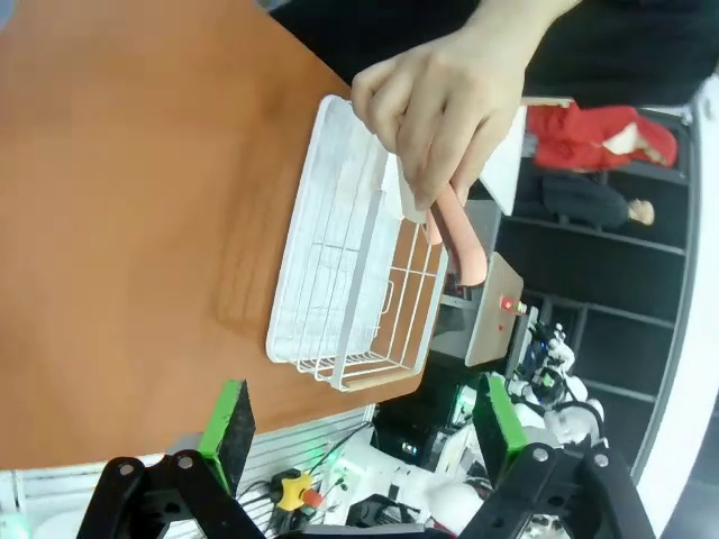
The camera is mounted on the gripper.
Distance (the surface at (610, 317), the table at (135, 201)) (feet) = 15.9
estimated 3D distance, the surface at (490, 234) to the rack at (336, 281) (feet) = 14.1
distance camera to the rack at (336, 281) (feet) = 2.4
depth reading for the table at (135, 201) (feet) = 1.2
